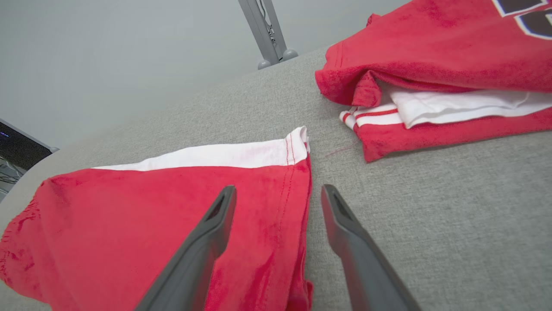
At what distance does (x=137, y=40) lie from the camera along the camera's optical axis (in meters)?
0.52

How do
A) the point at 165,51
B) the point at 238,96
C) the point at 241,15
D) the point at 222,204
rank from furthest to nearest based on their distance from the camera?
the point at 165,51, the point at 241,15, the point at 238,96, the point at 222,204

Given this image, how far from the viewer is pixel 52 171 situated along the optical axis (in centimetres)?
37.5

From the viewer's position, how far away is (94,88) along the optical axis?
63.2 cm

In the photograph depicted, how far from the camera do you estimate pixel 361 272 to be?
0.214 feet

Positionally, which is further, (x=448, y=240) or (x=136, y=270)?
(x=136, y=270)

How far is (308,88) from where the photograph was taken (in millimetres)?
228

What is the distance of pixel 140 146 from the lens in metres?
0.29

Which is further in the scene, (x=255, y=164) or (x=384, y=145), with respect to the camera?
(x=255, y=164)

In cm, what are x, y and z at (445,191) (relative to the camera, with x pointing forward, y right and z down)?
(12.5, 10.2, 1.1)

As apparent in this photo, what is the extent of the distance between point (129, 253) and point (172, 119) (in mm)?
199

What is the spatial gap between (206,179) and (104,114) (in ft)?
2.57

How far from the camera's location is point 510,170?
0.390ft

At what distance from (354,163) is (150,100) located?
724 millimetres

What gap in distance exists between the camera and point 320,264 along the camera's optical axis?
0.13 meters

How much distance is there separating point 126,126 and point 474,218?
1.493ft

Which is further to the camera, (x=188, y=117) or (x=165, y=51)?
(x=165, y=51)

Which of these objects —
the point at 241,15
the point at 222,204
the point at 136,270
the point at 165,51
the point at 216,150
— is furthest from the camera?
the point at 165,51

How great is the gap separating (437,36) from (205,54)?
546 mm

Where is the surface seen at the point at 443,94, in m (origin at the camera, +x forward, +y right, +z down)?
(0.137, 0.111, -0.052)

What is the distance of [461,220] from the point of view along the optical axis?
4.53 inches

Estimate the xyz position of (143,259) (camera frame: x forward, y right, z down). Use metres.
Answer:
(0.159, -0.100, 0.065)

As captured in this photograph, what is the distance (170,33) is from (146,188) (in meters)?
0.49
